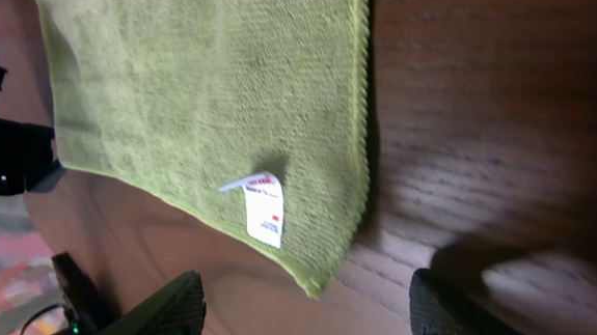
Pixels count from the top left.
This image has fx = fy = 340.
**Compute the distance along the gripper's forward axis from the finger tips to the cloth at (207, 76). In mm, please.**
Close to 74mm.

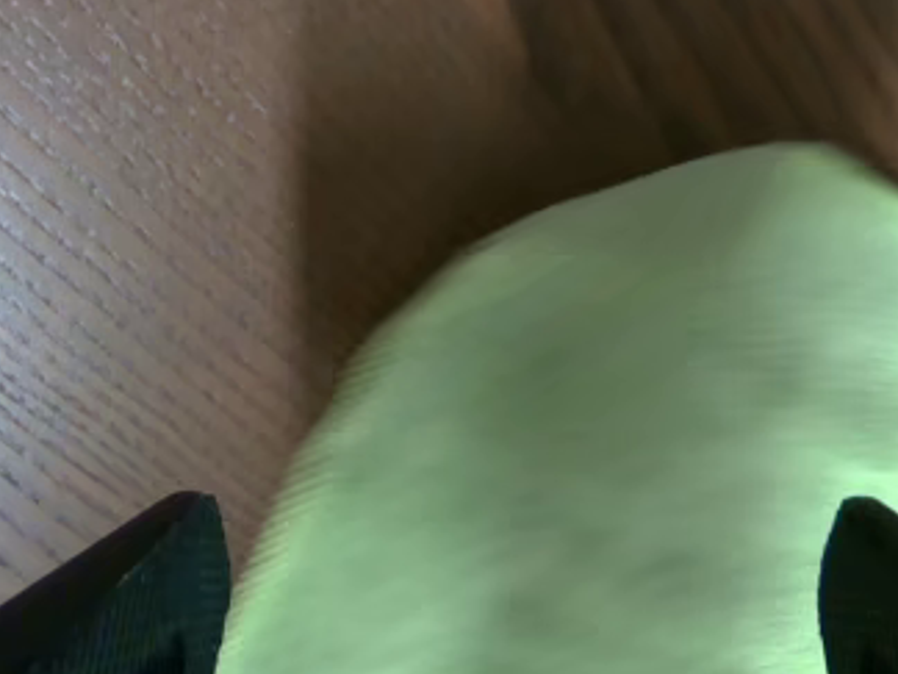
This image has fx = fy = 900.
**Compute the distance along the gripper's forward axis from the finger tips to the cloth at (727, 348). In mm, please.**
Close to 105mm.

